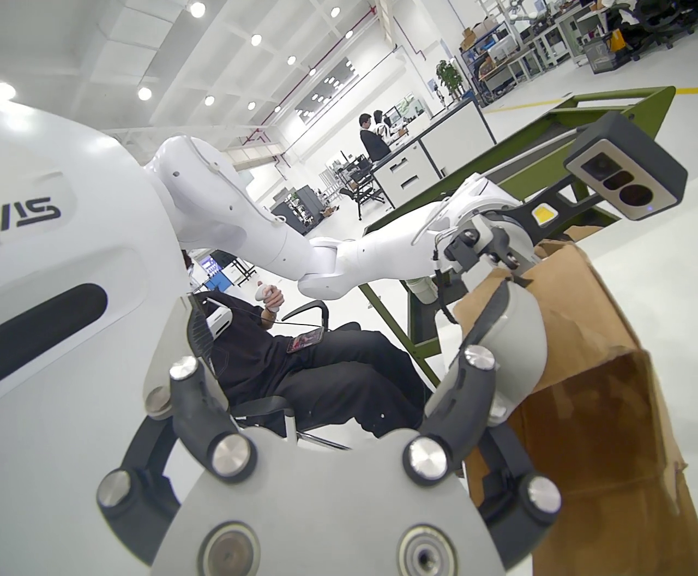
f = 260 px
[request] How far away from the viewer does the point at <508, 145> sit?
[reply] ~71.2cm
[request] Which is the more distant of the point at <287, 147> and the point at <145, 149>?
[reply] the point at <287, 147>
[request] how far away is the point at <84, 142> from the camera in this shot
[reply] ~17.5cm
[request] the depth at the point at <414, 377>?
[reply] ~86.7cm
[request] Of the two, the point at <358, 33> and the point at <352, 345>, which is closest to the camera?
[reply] the point at <352, 345>
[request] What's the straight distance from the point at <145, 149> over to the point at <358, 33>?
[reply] ~478.5cm
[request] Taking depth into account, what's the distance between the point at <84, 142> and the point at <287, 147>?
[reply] ~630.7cm
